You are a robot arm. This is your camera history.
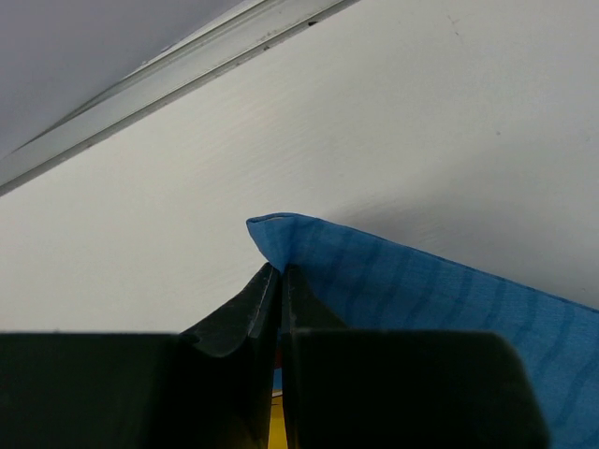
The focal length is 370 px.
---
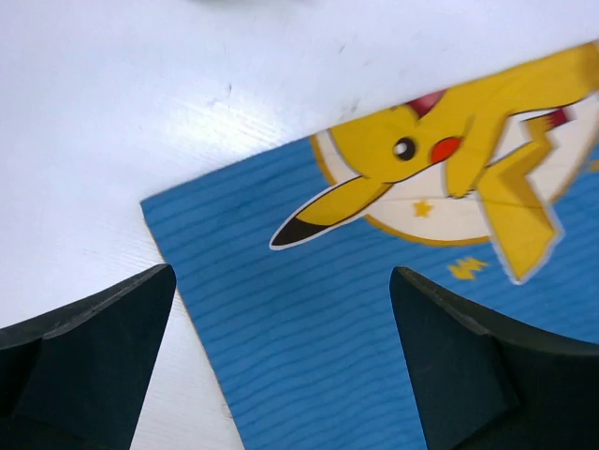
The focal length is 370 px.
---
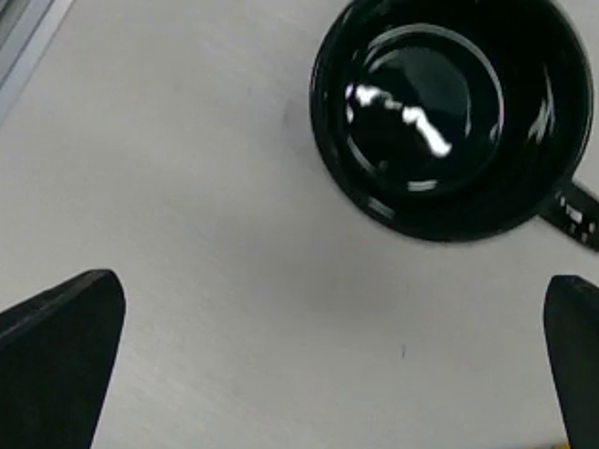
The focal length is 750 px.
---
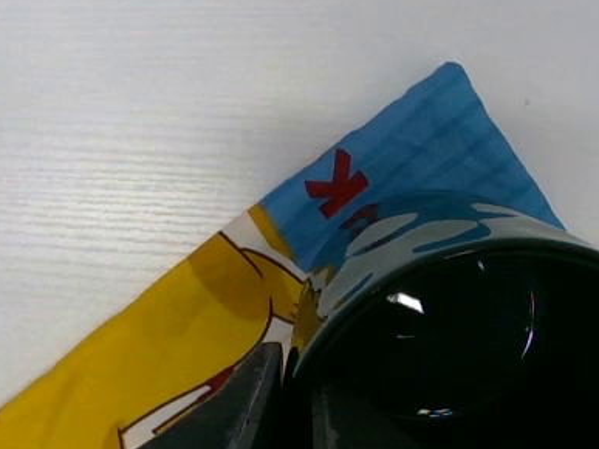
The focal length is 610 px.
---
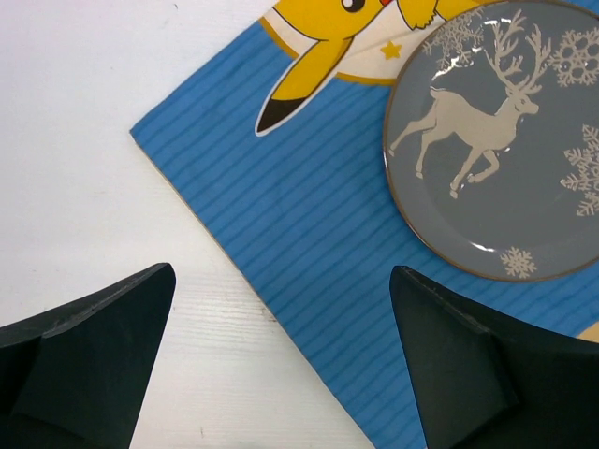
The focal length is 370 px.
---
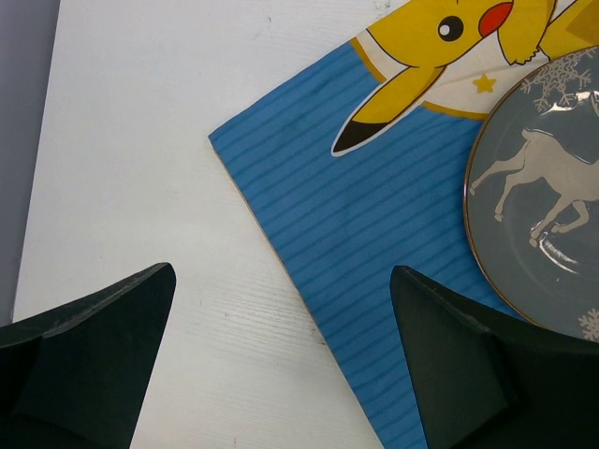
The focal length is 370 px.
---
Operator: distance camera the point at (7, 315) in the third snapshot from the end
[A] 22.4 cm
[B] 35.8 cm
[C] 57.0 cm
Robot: A
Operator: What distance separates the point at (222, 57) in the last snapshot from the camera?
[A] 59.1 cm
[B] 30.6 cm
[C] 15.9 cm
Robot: B
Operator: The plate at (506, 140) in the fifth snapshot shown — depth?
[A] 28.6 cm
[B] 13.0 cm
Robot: A
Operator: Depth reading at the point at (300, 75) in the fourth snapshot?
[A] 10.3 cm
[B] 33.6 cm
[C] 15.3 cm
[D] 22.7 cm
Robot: D
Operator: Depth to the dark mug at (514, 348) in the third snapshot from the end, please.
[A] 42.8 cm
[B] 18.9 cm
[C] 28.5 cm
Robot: B
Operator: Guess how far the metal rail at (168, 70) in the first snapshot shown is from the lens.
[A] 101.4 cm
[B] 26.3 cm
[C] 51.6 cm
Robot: B
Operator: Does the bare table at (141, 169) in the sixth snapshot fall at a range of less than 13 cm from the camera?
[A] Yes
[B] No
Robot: B
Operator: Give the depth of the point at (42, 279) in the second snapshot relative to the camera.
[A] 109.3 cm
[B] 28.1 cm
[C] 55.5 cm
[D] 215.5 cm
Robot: B
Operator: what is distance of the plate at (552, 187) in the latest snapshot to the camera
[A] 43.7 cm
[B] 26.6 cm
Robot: B
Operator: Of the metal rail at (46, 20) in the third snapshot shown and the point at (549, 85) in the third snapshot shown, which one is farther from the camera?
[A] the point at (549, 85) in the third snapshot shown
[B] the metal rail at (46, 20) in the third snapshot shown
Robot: B
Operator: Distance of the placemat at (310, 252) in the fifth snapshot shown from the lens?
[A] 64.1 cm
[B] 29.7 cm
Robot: B
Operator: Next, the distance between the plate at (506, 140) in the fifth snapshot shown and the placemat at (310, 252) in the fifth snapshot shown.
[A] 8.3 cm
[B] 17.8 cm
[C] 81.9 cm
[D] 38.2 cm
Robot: B
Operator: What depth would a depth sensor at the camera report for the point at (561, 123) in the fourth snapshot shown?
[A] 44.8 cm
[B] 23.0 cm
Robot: B
